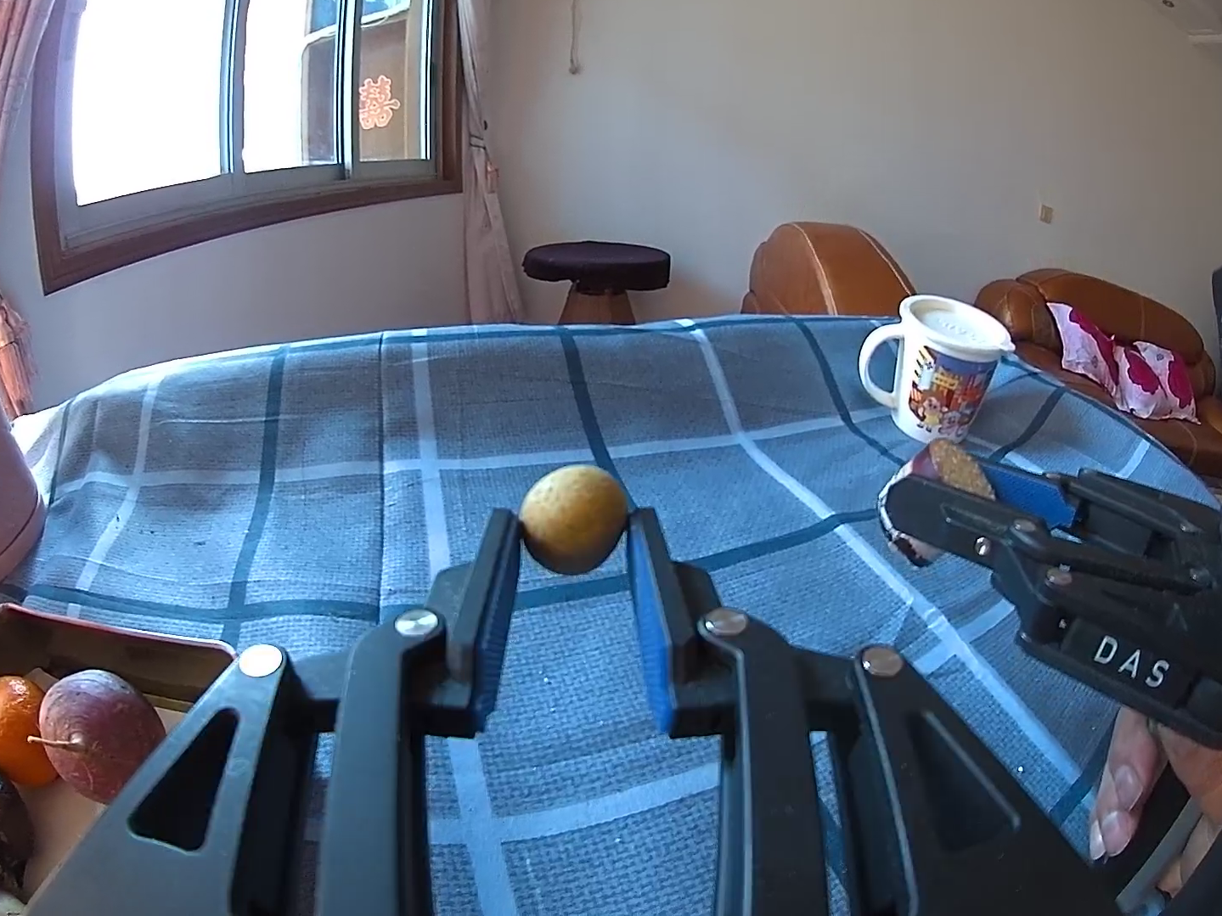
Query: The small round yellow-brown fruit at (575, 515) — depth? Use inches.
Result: 4.4 in
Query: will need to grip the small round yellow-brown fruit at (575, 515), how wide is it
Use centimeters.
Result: 2.3 cm
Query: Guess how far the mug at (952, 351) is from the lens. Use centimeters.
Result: 29.8 cm
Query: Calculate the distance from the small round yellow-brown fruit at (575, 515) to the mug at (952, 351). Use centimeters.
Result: 33.3 cm
